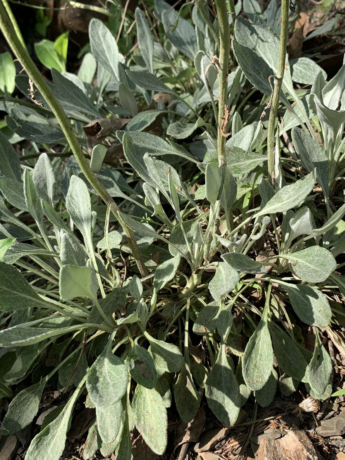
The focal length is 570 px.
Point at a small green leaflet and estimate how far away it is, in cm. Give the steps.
Pixel: (258, 355)
Opposite edges: (253, 389), (266, 302)
Span in the image = √((266 − 253)² + (389 − 302)²) = 88 px
True span ≈ 6.5 cm
Depth = focal length × true span ÷ span in the image = 570 × 6.5 ÷ 88 = 42.1 cm
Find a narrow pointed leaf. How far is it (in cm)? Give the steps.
Pixel: (223, 391)
Opposite edges: (221, 345), (227, 427)
Span in the image = √((227 − 221)² + (427 − 345)²) = 82 px
True span ≈ 6.2 cm
Depth = focal length × true span ÷ span in the image = 570 × 6.2 ÷ 82 = 43.1 cm
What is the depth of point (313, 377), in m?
0.429
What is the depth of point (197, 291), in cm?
50.5
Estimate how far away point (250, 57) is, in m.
0.467
